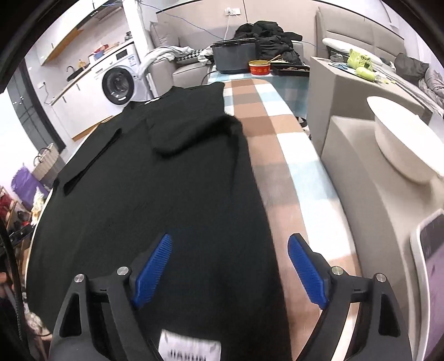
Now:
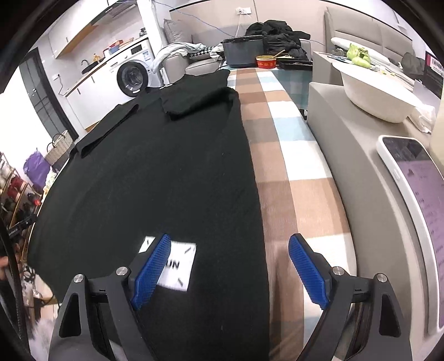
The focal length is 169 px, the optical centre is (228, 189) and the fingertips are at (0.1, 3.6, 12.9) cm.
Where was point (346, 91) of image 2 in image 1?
[378, 142]
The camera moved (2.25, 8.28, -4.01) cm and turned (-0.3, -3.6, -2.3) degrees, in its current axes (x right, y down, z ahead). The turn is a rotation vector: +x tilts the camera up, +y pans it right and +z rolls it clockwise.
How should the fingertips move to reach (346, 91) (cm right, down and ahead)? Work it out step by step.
Same point in image 1: (378, 142)
Lens distortion: too large to triangulate
Depth ~ 15.7 cm
Right of the camera ~ 15.7 cm
Down from the camera ~ -13.1 cm
From the fingertips = (right, down, depth) - fingertips = (15.7, -13.1, 15.7) - (0.1, 3.6, 12.9) = (15.6, -16.7, 2.8) cm
Between the fingers? no
